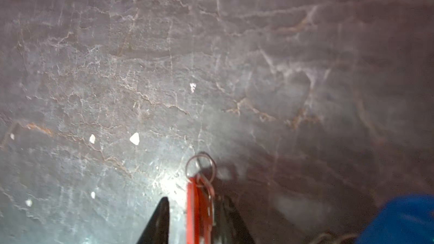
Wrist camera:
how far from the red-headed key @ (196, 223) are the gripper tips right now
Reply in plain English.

The gap from the gripper tips to the red-headed key @ (196, 223) is around 0.5 inches.

